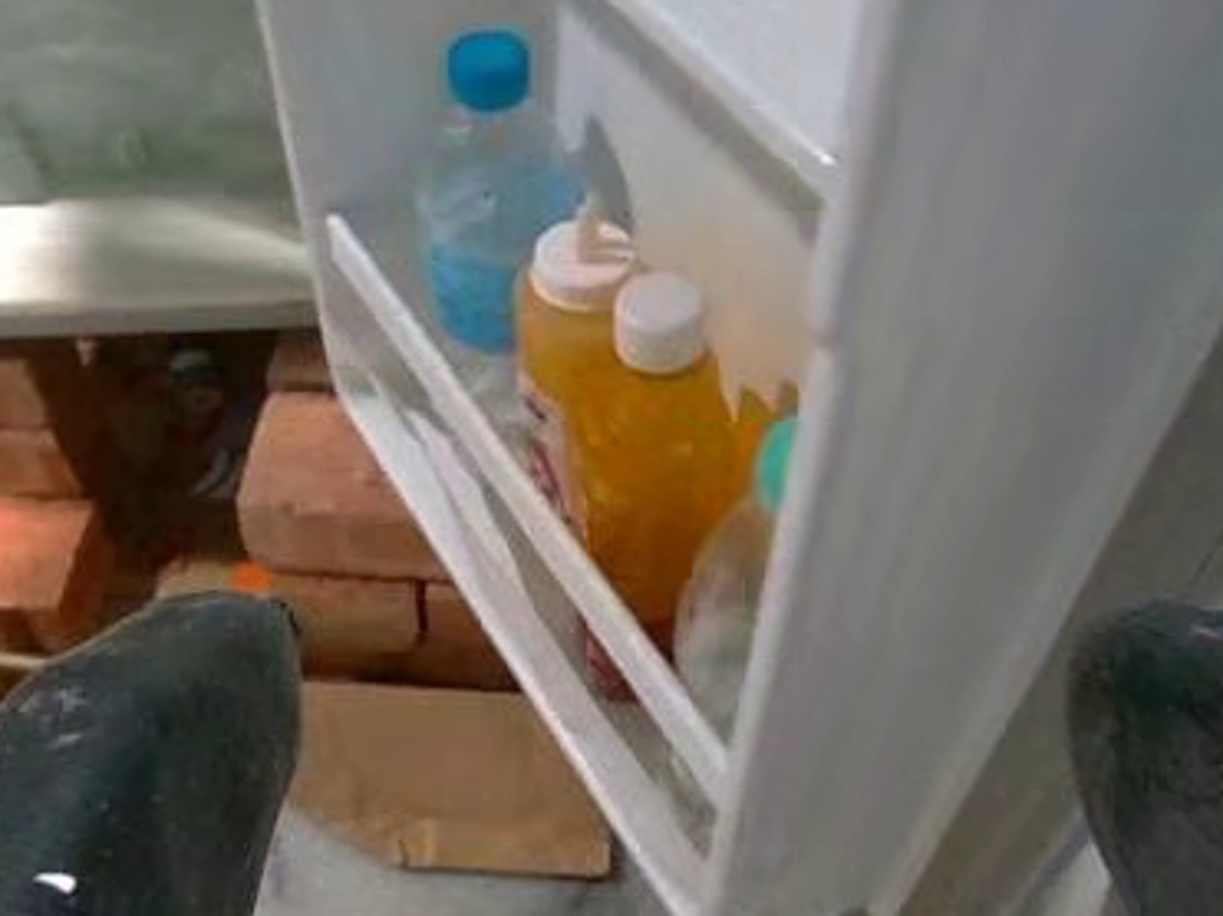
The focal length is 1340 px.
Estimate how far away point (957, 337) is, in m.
0.243
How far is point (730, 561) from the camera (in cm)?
44.3
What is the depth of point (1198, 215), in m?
0.235
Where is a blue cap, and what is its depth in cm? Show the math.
Position in the image: (489, 60)
Endpoints: (446, 70), (529, 70)
Size in pixels = 529 - 446 = 83 px
Actual size ≈ 2.8 cm
Distance from the camera = focal length × actual size / size in pixels = 1340 × 2.8 / 83 = 45.2 cm
